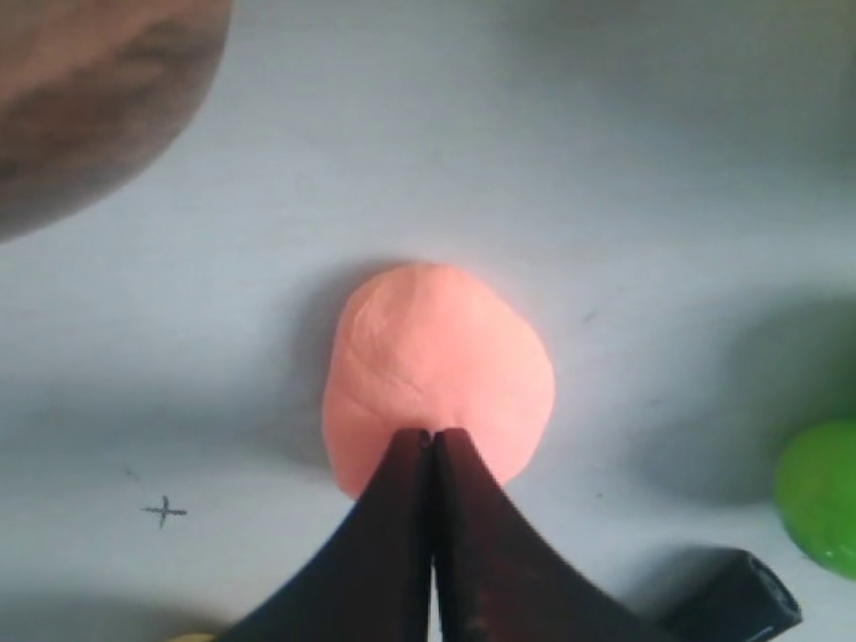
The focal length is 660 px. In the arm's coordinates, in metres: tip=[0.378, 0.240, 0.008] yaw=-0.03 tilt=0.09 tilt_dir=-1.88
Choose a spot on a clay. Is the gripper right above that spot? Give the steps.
Clay: pixel (432, 353)
Where the gripper would land: (435, 388)
Error right in the picture ~ -0.002 m
Error up in the picture ~ 0.018 m
Picture right, in the arm's axes = (cos(yaw), sin(yaw)) = (cos(-0.03), sin(-0.03)) = (1.000, -0.030)
Picture up, in the arm's axes = (-sin(yaw), cos(yaw)) = (0.030, 1.000)
Move = error right * picture right + error up * picture up = -0.002 * (1.000, -0.030) + 0.018 * (0.030, 1.000) = (-0.001, 0.018) m
Goal = tip + move = (0.378, 0.240) + (-0.001, 0.018) = (0.377, 0.258) m
Distance to move = sqrt((-0.001)**2 + 0.018**2) = 0.018 m
Lined up (within 0.02 m)? 0.018 < 0.02, so yes
